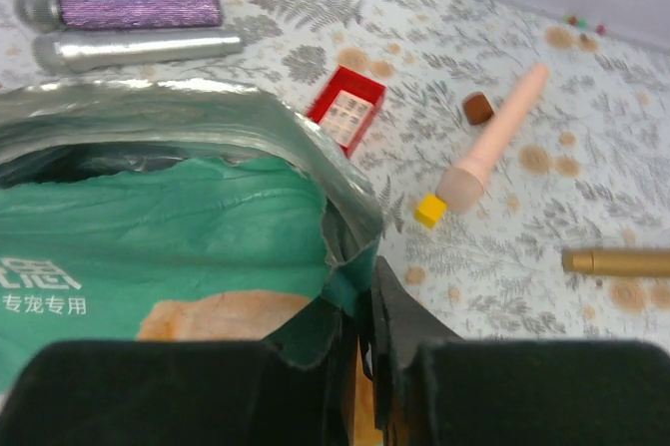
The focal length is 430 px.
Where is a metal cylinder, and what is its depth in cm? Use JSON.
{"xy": [71, 52], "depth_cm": 49.7}
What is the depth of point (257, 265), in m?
0.146
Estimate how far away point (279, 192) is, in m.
0.138
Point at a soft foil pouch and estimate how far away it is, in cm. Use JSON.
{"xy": [159, 211], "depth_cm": 14.0}
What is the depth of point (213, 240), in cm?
14.4
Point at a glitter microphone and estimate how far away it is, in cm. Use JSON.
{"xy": [50, 12], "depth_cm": 51.4}
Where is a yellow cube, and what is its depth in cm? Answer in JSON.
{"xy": [432, 207], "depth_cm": 46.5}
